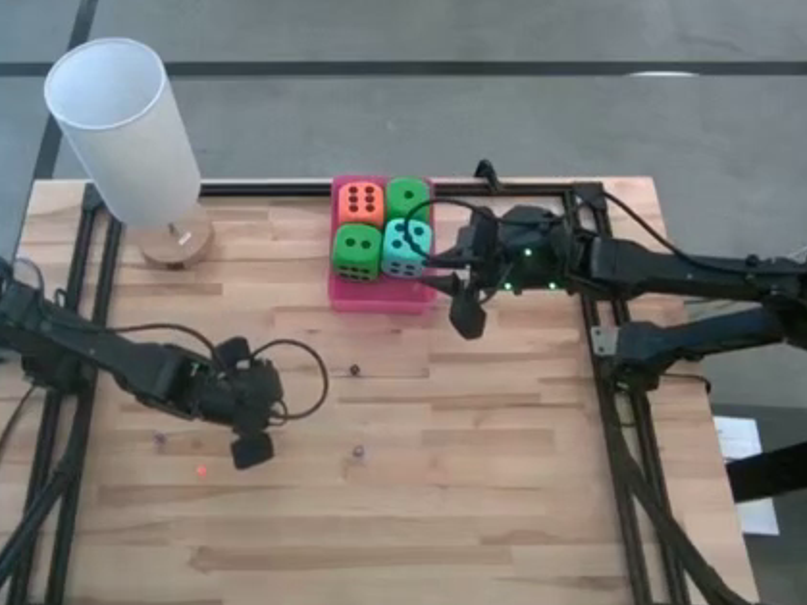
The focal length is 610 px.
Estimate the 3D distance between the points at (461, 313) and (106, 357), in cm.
44.2
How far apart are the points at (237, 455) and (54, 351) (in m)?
0.307
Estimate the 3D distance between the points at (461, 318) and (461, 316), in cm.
0.3
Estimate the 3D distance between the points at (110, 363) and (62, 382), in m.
0.246
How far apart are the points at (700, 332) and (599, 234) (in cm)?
21.8
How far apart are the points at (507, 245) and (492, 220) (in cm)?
6.9
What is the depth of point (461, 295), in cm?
81.4
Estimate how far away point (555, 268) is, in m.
0.773
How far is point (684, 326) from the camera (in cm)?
85.5
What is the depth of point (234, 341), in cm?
92.0
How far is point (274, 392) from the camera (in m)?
0.845
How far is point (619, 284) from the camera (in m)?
0.730
